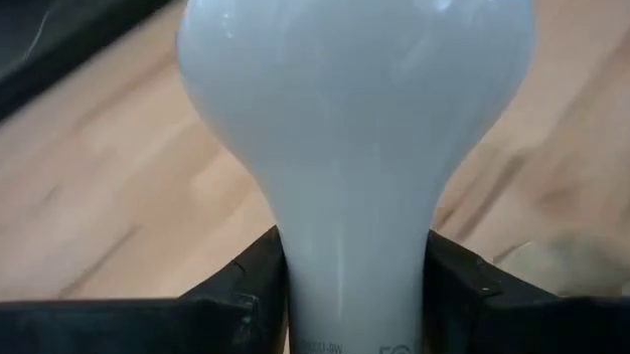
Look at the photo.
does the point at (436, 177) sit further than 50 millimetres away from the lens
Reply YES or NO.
YES
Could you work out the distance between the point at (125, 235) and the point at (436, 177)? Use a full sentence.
The distance separating the point at (125, 235) and the point at (436, 177) is roughly 238 millimetres.
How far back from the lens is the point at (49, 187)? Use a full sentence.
Seen from the camera, the point at (49, 187) lies at a depth of 266 millimetres.
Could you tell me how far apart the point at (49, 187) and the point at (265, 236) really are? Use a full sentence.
The point at (49, 187) and the point at (265, 236) sit about 267 millimetres from each other.
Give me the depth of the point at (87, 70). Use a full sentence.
The image puts the point at (87, 70) at a depth of 322 millimetres.
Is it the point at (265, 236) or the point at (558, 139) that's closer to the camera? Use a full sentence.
Between the point at (265, 236) and the point at (558, 139), the one that comes first in depth is the point at (265, 236).
